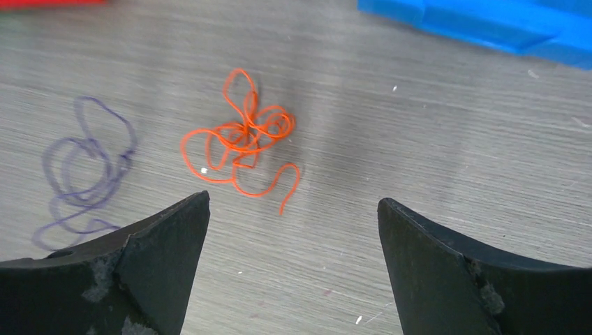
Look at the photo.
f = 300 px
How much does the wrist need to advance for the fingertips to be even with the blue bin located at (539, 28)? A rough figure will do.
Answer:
8cm
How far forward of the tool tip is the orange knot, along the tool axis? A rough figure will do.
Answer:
10cm
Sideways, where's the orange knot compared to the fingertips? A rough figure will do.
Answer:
left 5cm
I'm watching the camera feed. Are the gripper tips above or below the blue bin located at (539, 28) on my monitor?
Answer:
below
